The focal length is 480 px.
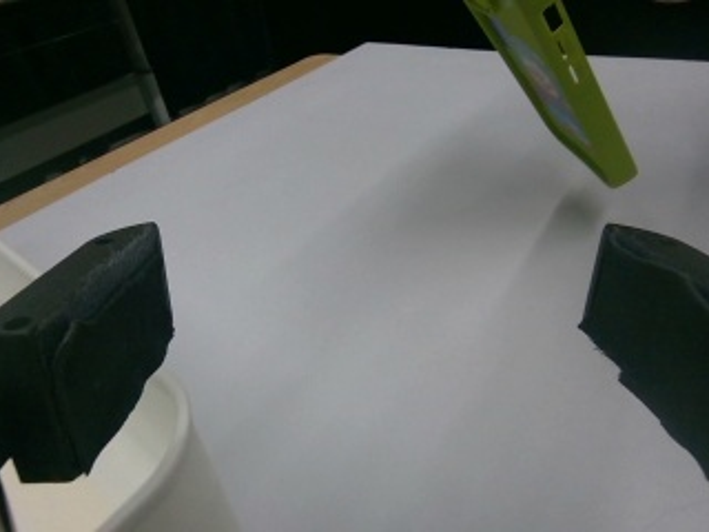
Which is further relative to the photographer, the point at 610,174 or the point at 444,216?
the point at 444,216

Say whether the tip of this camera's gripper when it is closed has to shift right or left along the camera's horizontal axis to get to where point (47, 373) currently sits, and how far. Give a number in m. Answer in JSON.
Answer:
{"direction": "left", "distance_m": 0.047}

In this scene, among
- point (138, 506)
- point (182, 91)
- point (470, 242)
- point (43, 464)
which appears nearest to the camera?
point (43, 464)

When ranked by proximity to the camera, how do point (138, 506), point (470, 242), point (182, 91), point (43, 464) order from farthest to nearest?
point (182, 91), point (470, 242), point (138, 506), point (43, 464)

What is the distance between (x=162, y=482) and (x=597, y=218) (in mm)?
288

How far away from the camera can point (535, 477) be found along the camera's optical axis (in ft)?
0.59

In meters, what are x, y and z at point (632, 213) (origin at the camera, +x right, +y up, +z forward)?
(0.172, 0.032, 0.300)

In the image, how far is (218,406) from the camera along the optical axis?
22.1 centimetres

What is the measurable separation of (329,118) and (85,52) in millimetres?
1743

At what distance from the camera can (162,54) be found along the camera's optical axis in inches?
85.60

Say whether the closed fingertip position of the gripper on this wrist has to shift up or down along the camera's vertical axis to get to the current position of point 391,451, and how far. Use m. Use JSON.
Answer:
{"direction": "down", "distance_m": 0.073}

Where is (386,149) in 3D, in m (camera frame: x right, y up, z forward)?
(0.027, 0.098, 0.405)

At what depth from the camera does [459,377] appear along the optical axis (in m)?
0.22

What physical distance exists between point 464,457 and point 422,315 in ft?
0.26

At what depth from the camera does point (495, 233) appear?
30.0cm

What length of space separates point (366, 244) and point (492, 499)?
0.17 meters

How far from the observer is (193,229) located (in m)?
0.34

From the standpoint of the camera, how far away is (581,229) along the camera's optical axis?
0.29 meters

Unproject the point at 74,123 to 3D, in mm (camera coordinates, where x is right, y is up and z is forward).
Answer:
(-978, 499, 1649)

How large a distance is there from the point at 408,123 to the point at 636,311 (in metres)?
0.38

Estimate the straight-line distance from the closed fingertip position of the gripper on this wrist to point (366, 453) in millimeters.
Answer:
113

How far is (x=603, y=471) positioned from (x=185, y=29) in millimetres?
2508

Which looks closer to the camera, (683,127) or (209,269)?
(209,269)

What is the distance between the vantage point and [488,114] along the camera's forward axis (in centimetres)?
43.3

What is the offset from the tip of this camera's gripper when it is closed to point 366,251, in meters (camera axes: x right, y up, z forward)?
(0.000, 0.011, 0.188)

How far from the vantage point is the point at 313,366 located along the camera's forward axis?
0.768 ft

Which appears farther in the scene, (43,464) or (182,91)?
(182,91)
